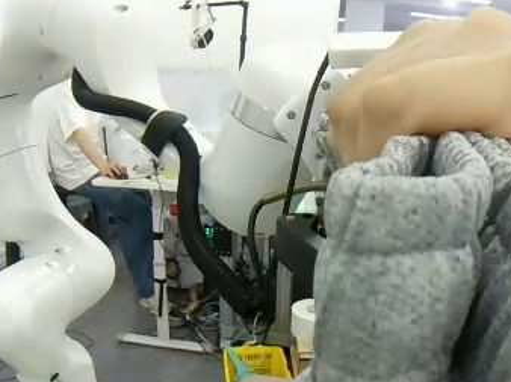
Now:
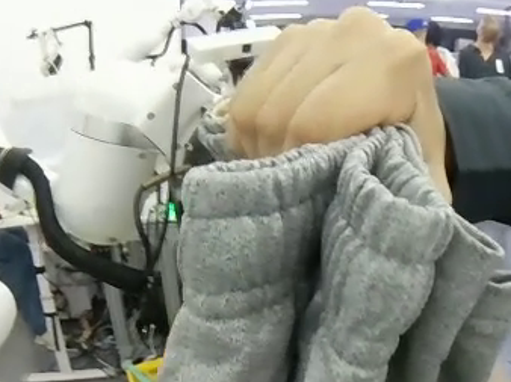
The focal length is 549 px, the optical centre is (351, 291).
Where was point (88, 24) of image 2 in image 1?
[244, 5]
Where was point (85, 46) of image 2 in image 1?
[238, 25]
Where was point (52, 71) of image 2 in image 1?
[201, 44]
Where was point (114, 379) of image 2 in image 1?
[209, 356]
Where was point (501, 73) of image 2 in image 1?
out of view
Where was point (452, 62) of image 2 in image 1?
out of view
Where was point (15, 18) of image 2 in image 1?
out of view
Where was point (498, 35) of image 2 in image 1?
out of view
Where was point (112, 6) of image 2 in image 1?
out of view
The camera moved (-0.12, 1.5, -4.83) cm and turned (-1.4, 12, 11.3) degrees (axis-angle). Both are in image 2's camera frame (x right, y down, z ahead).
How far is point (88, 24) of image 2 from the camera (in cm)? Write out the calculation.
In image 1: (244, 5)
Lens distortion: too large to triangulate
Estimated depth ~ 207.1 cm
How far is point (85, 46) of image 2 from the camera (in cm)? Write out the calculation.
In image 1: (238, 25)
Lens distortion: too large to triangulate
Estimated depth ~ 212.7 cm
